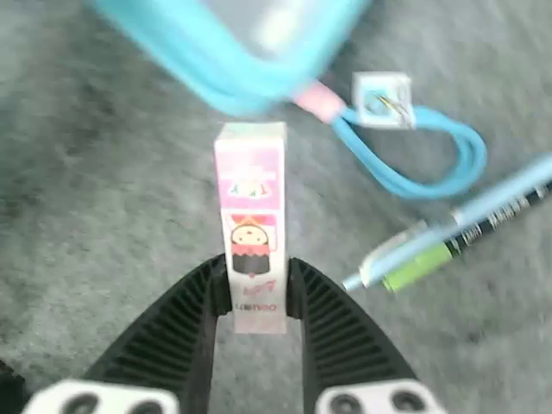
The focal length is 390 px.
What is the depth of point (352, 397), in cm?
7.5
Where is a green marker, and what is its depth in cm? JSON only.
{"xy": [423, 264], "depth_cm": 22.7}
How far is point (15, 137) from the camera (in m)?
0.200
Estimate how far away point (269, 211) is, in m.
0.111
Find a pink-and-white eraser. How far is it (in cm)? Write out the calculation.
Position in the image: (251, 198)
Endpoints: (222, 228), (284, 227)
Apparent span = √((284 - 222)² + (228 - 227)²) = 62 px
Actual span ≈ 1.8 cm
Distance = focal length · actual span / apparent span = 390 · 1.8 / 62 = 11.3 cm
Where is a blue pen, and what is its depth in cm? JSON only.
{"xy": [491, 211], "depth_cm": 22.3}
